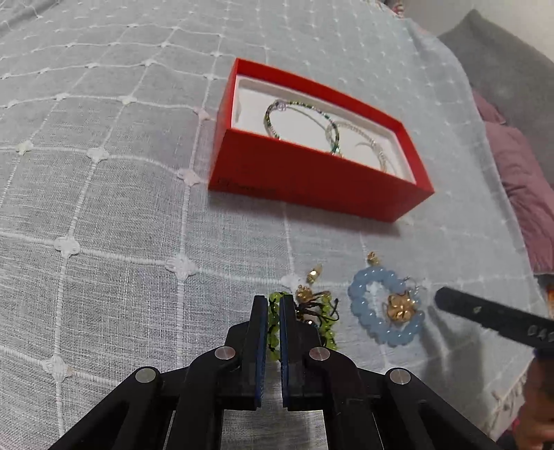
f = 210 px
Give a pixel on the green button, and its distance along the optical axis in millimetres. Not in view.
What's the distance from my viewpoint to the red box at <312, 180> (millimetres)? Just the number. 172
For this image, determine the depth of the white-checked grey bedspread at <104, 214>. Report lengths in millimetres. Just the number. 129
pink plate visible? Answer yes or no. No.
